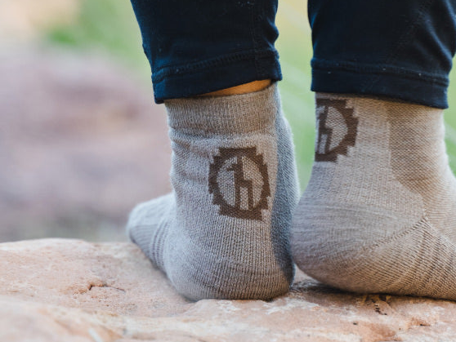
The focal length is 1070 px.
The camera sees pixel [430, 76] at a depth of 70 cm.
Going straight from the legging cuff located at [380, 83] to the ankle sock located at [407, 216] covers 10 cm.
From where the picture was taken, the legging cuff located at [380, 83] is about 70 cm away.
